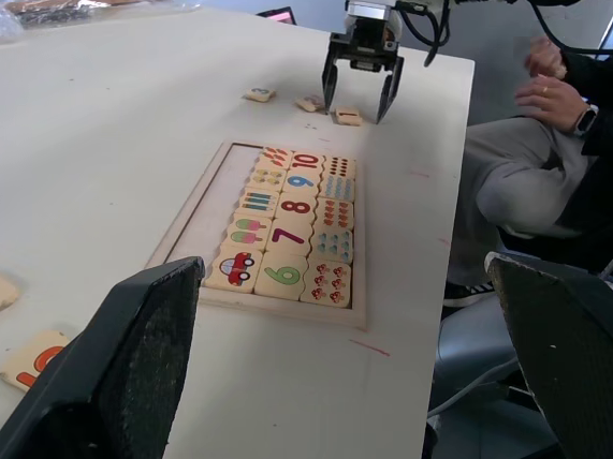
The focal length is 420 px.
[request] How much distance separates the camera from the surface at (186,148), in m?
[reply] 0.378 m
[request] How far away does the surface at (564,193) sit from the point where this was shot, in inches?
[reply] 33.9 in
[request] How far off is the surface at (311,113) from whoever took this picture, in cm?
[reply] 47.7 cm
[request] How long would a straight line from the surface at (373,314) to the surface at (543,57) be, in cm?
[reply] 85.2 cm
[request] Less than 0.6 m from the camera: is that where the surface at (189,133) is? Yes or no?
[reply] yes
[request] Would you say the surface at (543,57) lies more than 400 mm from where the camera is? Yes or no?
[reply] yes
